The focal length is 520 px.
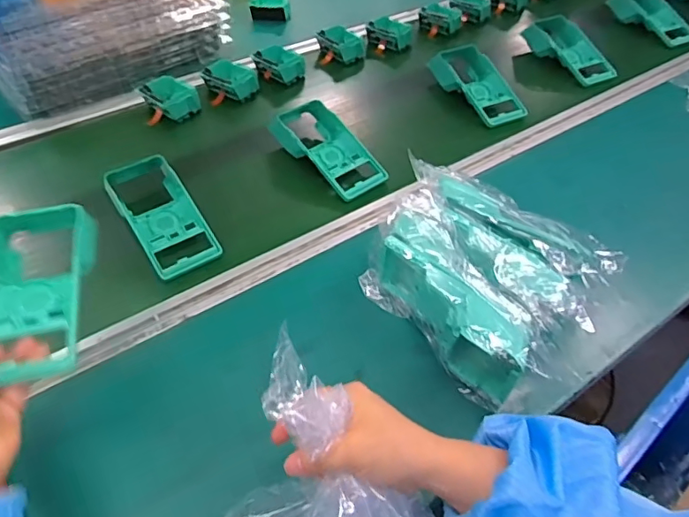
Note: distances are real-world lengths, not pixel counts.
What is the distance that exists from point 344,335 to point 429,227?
152 mm

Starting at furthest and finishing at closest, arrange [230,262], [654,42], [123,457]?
[654,42] > [230,262] > [123,457]

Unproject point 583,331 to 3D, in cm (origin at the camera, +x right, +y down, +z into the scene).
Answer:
(21.3, 6.5, 46.9)

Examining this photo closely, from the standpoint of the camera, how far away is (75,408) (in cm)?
47.5

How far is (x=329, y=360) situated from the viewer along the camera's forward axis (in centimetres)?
55.9

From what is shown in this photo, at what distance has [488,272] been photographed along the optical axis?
522 mm

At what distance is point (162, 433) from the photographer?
47.1cm

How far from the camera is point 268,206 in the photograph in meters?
0.722

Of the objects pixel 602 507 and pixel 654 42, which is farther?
pixel 654 42

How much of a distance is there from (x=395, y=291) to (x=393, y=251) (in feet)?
0.192

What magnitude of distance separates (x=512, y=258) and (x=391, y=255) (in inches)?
4.76

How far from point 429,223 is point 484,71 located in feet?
1.617

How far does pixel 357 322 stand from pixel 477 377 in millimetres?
142

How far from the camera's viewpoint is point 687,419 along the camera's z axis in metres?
0.770

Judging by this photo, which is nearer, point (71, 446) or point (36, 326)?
point (36, 326)

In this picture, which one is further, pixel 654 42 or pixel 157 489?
pixel 654 42

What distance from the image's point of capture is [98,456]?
0.455 meters

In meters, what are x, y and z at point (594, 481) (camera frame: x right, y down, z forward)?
(0.166, 0.147, 0.349)

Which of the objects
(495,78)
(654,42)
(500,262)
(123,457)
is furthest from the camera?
(654,42)

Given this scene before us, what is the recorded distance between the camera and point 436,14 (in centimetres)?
106.4

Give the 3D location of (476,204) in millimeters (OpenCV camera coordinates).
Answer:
(144, -59, 572)

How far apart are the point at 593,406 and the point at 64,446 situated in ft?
2.508

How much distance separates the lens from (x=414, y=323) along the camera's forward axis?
561 millimetres
